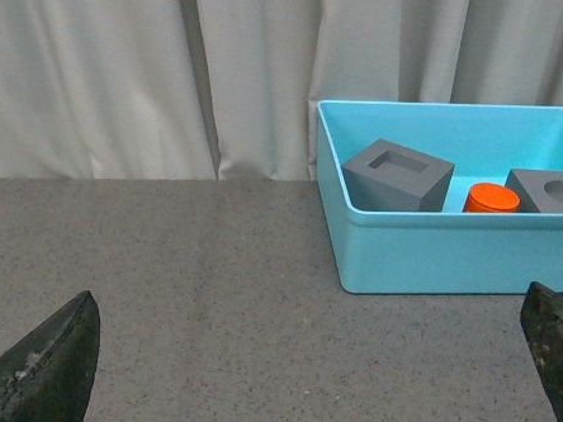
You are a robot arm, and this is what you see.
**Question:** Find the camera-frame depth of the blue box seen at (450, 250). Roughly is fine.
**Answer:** 18 inches

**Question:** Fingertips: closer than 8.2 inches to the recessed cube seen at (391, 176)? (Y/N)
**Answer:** N

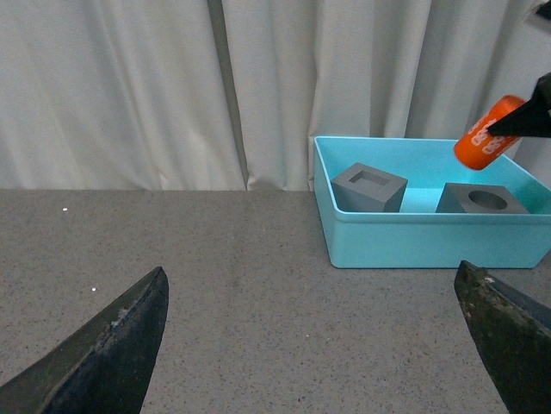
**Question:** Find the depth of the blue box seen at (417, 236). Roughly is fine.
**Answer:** 17 inches

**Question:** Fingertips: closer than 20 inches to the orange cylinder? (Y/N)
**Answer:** Y

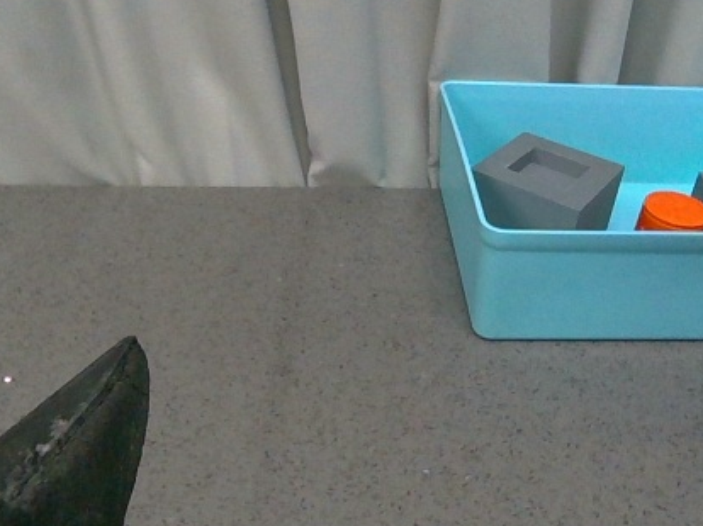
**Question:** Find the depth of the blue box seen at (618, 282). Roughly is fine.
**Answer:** 18 inches

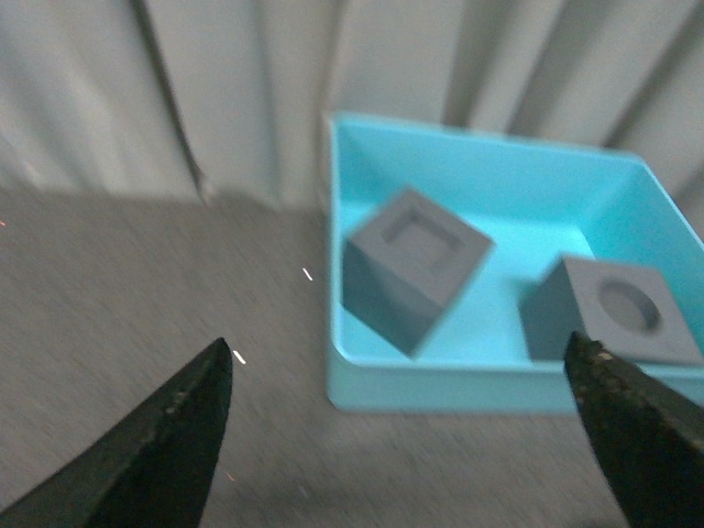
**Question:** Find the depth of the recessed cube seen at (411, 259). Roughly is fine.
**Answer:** 13 inches

